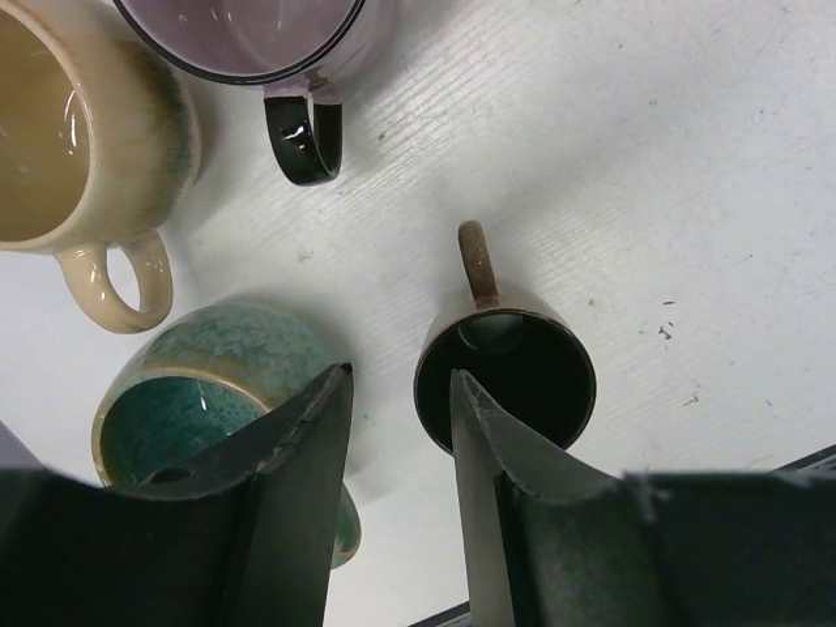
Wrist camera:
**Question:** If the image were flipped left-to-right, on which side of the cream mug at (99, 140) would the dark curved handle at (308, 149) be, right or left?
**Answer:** left

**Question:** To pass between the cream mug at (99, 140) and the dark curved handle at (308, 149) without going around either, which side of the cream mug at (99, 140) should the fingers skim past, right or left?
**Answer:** right

